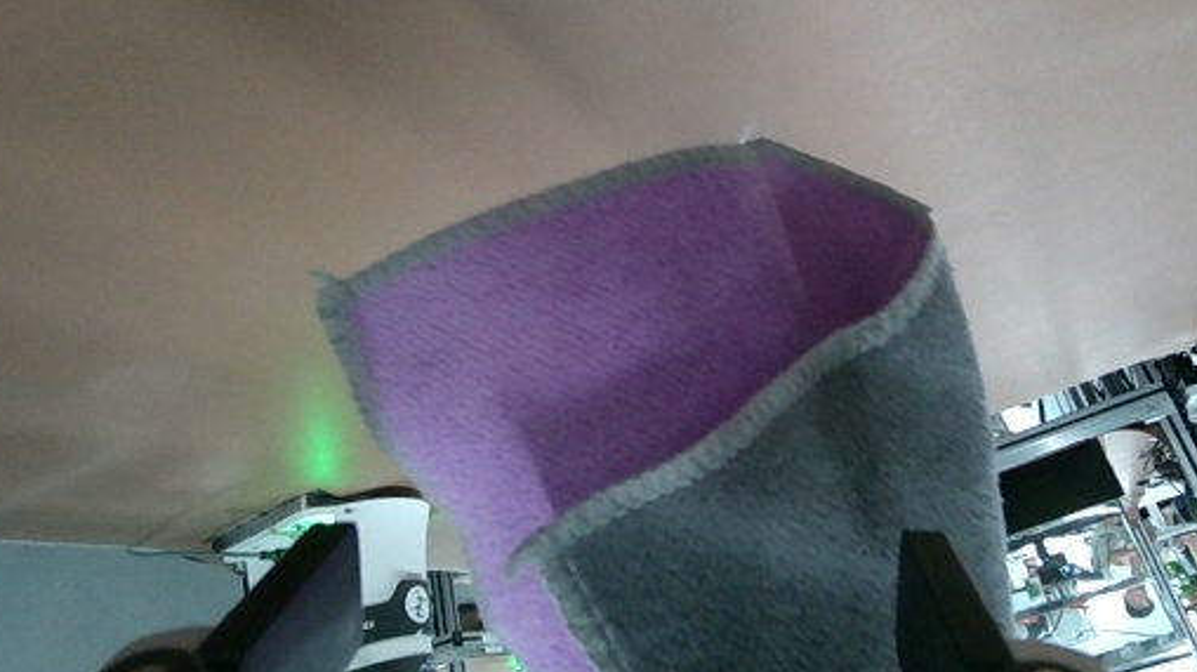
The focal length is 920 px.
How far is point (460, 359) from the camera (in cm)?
18.0
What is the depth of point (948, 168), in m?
0.654
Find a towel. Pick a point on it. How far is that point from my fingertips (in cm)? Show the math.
Where the fingertips would meet: pixel (631, 579), depth ≈ 16.4 cm
Towel: pixel (703, 460), depth ≈ 17.4 cm
Ahead = object depth - fingertip depth = 17.4 - 16.4 = 1.0 cm
Right of the fingertips ≈ 1.3 cm
Down from the fingertips ≈ -1.9 cm
Distance = √(ahead² + right² + down²) = √(1.0² + 1.3² + (-1.9)²) = 2.5 cm
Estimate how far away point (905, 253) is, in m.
0.199
